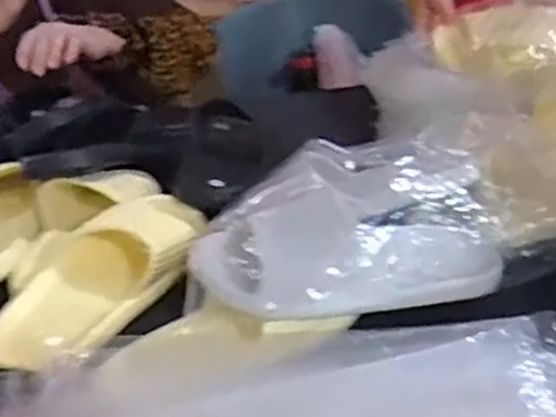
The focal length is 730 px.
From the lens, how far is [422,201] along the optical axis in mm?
603

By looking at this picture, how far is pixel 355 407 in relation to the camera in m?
0.514

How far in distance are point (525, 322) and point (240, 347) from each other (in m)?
0.227

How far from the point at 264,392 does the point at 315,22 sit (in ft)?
4.223

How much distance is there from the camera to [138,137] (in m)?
0.871

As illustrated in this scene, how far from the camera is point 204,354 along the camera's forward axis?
583mm

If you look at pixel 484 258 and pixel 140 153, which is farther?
pixel 140 153

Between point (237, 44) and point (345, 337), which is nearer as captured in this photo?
point (345, 337)

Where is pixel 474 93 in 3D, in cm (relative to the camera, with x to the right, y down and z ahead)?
(21.2, -12.3, 78.3)

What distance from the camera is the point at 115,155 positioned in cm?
87.0

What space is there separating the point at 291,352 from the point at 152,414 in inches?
4.44

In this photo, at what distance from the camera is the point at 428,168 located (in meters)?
0.614

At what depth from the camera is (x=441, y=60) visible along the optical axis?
37.93 inches

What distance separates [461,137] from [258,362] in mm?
325

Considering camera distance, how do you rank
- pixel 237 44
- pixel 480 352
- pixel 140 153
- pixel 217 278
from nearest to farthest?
1. pixel 480 352
2. pixel 217 278
3. pixel 140 153
4. pixel 237 44

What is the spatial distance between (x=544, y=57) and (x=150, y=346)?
1.739 ft

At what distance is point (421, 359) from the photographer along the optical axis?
542mm

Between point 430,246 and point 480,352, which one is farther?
point 430,246

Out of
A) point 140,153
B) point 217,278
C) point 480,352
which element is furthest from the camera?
point 140,153

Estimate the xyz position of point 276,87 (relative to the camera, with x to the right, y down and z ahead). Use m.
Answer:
(0.002, -0.277, 1.727)

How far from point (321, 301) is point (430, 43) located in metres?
0.527

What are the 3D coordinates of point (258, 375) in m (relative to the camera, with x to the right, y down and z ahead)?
(-0.014, 0.128, 0.557)

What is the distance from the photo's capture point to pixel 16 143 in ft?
3.123
